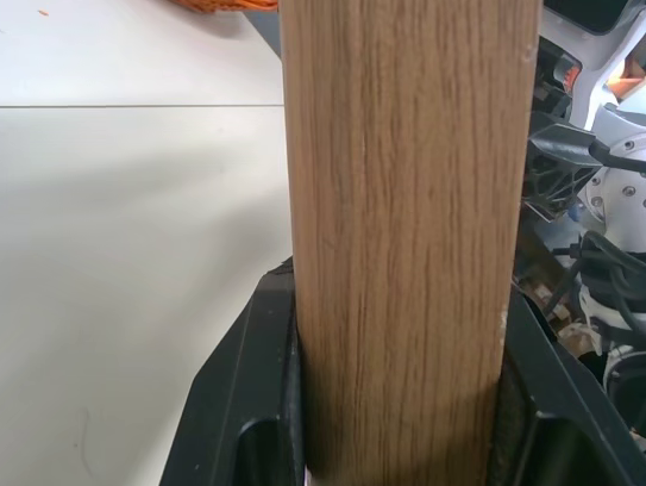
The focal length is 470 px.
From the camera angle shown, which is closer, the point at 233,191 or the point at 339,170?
the point at 339,170

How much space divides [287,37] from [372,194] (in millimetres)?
25

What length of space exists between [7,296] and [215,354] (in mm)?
154

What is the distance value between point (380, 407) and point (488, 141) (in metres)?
0.04

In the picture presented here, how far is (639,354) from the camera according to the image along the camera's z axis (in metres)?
0.26

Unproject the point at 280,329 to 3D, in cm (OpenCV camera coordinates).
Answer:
(-0.6, 1.3, 7.0)

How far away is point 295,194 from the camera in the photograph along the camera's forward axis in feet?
0.22

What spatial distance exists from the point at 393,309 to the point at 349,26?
0.04m

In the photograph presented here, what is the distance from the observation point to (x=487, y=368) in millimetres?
65

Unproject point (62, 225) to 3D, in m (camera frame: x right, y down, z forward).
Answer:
(-0.120, -0.008, 0.217)

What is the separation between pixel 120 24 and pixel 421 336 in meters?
0.38

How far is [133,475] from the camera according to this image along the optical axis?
17.2cm

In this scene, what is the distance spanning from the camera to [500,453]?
0.215 feet

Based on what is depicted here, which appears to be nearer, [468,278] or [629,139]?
[468,278]

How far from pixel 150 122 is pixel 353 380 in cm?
29.2

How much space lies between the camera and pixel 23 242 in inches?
7.83

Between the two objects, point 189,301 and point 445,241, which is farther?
point 189,301

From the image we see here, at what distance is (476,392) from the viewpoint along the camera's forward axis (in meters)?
0.07

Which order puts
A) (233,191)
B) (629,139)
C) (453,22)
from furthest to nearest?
(233,191)
(629,139)
(453,22)

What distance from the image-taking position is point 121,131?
11.27 inches

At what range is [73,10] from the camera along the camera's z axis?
0.32m

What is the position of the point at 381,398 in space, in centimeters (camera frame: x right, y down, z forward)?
(0.8, 2.2, 6.6)

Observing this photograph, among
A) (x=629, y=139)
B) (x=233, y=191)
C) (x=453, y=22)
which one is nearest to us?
(x=453, y=22)
